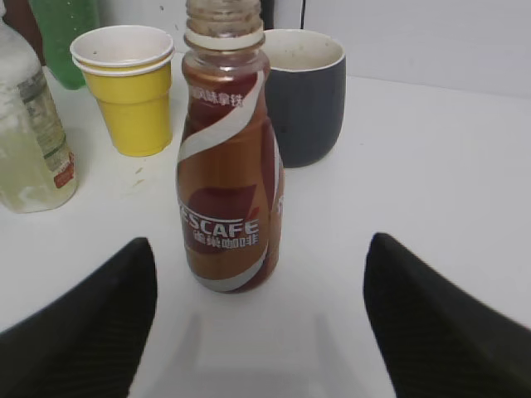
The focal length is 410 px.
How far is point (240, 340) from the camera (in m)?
0.215
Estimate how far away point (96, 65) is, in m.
0.274
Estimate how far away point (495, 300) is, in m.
0.238
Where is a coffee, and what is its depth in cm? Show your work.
Position in the image: (228, 157)
Edges: (180, 146), (277, 146)
Size in pixels = 277 - 180 = 97 px
Physical size ≈ 4.4 cm
Distance from the camera = focal length · physical size / size in pixels = 410 · 4.4 / 97 = 18.6 cm
